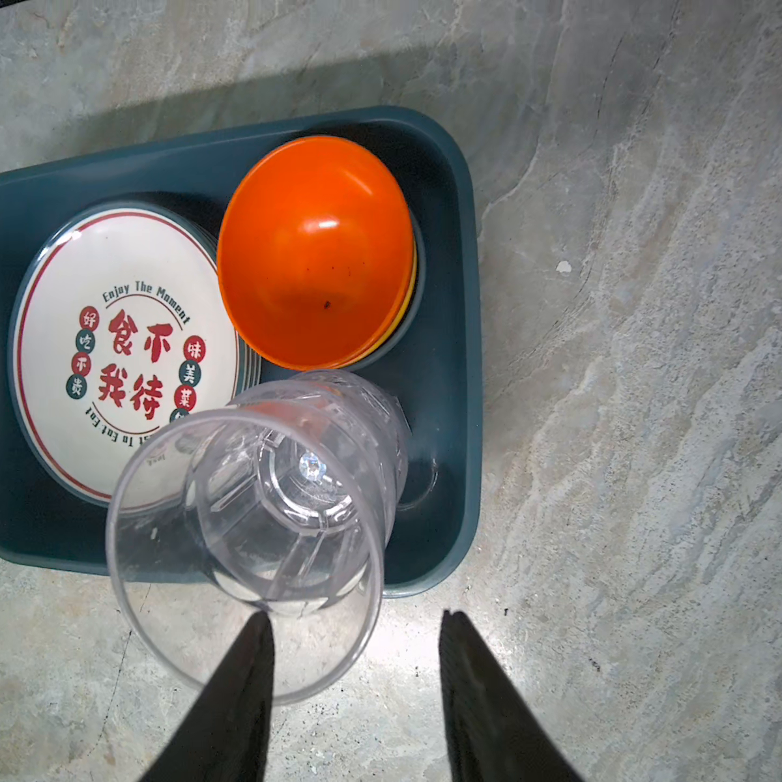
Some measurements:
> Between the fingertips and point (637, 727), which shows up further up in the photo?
the fingertips
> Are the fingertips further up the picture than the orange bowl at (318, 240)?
no
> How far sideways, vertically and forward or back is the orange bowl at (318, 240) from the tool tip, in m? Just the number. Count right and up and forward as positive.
(-0.018, 0.043, 0.200)
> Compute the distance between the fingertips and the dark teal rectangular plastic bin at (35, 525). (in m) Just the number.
0.332
